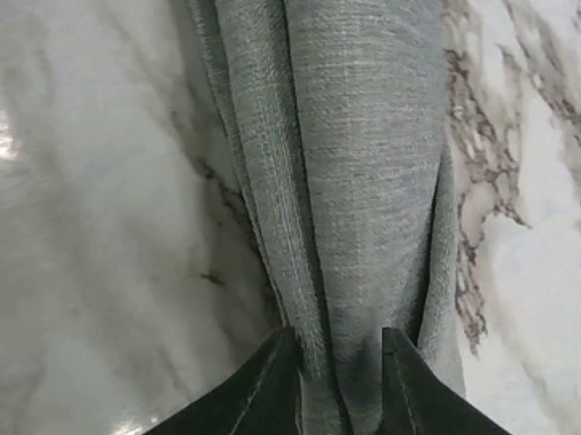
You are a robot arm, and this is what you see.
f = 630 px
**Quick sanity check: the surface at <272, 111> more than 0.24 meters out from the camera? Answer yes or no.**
No

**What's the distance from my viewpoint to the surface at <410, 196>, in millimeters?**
164 millimeters

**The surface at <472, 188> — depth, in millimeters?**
238 millimeters

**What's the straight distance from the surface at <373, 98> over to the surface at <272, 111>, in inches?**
1.0 inches

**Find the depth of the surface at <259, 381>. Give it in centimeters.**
10.9 centimeters

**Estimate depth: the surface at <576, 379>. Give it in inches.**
10.7 inches

